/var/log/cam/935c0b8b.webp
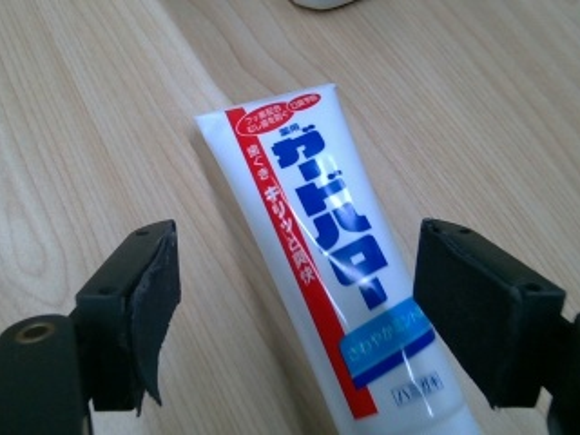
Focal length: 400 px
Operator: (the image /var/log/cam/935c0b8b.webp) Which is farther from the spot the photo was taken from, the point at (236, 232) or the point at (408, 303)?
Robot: The point at (236, 232).
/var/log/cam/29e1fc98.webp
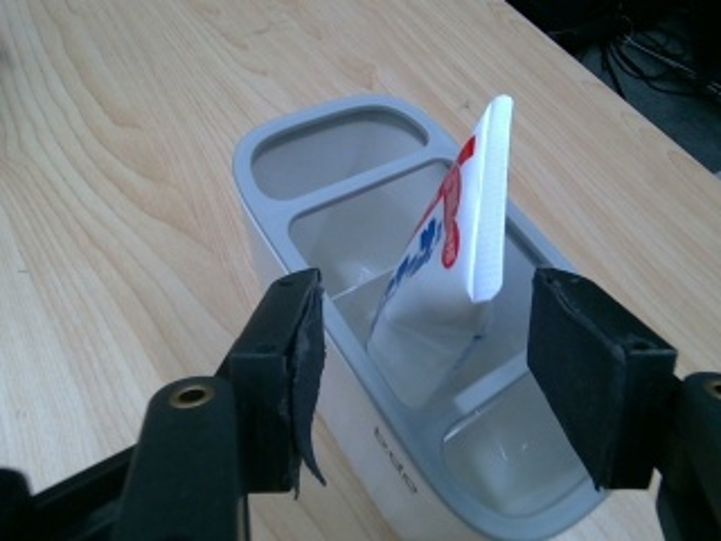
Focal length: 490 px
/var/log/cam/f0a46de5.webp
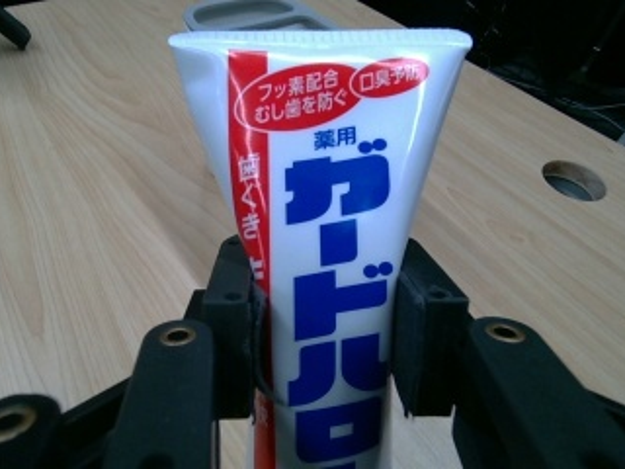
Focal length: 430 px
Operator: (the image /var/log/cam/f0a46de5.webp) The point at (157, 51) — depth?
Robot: 0.441 meters.
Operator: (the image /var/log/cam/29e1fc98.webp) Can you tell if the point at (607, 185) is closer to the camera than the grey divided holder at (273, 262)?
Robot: No.
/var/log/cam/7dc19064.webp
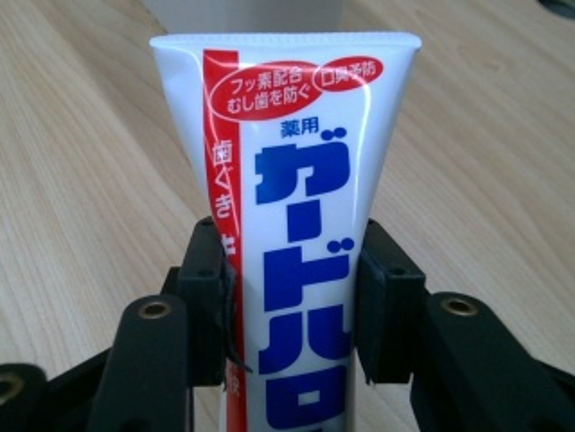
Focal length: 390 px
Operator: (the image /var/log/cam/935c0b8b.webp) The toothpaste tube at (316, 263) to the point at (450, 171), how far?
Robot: 0.092 meters.
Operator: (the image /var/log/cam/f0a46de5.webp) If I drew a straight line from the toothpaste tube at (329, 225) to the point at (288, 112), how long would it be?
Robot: 0.021 meters.
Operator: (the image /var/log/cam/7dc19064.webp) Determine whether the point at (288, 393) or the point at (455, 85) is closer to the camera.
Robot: The point at (288, 393).
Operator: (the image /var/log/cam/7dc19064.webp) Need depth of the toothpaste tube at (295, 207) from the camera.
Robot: 0.077 meters.
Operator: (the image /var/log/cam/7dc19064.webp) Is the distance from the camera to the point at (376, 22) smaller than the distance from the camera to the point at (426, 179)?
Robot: No.
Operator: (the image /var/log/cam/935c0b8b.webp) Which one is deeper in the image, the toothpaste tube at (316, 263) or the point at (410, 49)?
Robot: The point at (410, 49).
